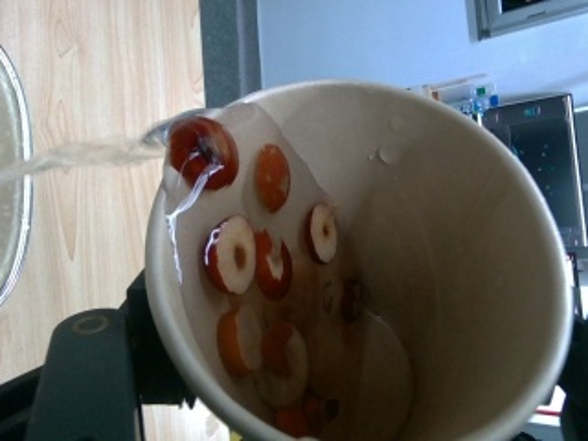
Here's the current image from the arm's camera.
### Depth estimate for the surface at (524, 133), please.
63.4 inches

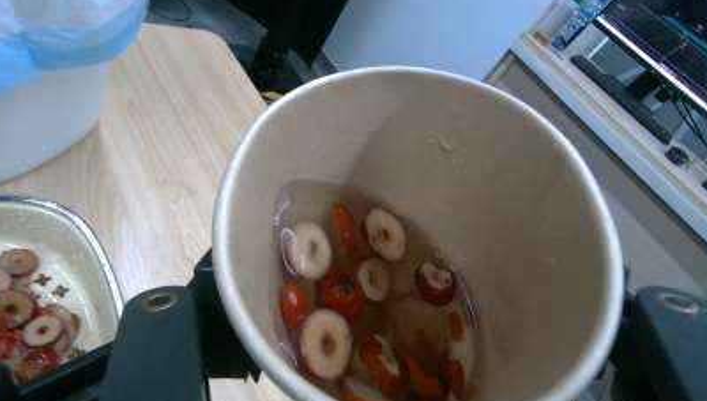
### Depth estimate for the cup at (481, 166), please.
4.4 inches

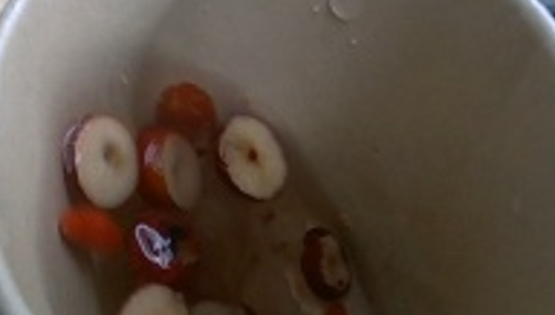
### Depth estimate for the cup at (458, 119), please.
4.2 inches

